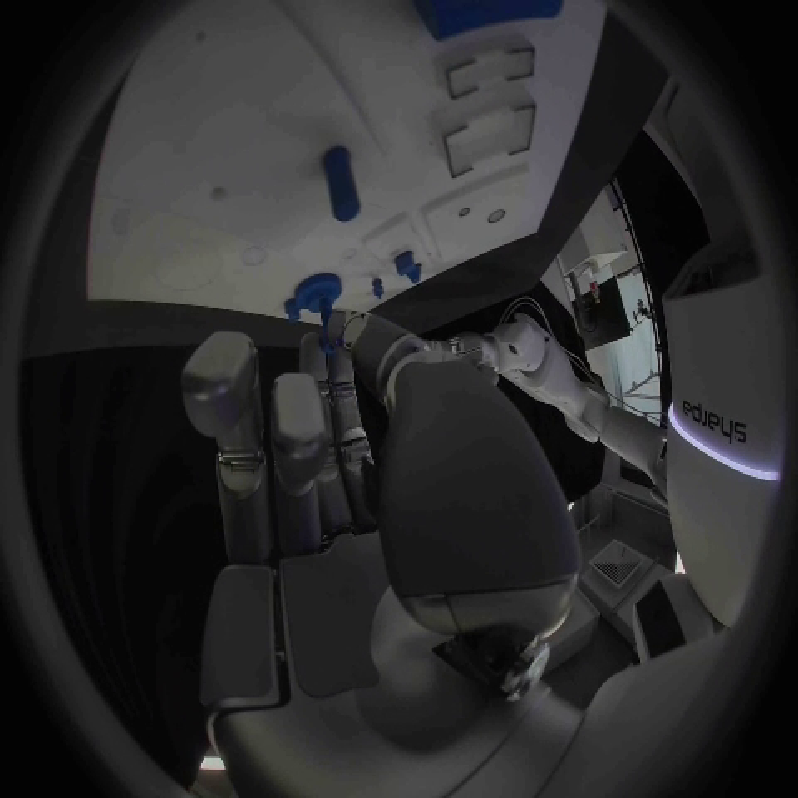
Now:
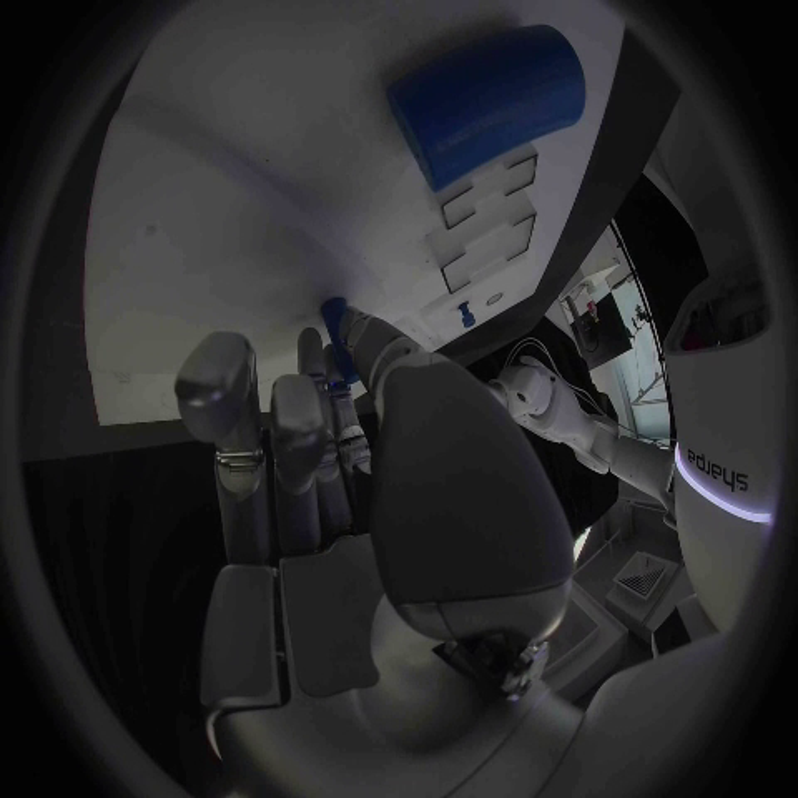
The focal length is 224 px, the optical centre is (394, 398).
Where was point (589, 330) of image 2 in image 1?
[589, 310]
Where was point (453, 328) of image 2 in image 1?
[453, 246]
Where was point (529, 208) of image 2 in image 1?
[529, 98]
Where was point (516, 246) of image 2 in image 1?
[517, 142]
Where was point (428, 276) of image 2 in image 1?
[431, 163]
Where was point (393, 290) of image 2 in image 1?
[396, 168]
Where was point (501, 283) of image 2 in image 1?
[503, 198]
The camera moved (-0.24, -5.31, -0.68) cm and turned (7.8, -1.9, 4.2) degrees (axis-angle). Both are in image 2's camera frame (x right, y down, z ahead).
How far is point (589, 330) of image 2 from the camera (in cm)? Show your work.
Same point in image 1: (589, 310)
Lens distortion: too large to triangulate
Depth by eye: about 131.6 cm
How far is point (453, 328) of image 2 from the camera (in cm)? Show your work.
Same point in image 1: (453, 246)
Lens distortion: too large to triangulate
Depth by eye: about 28.9 cm
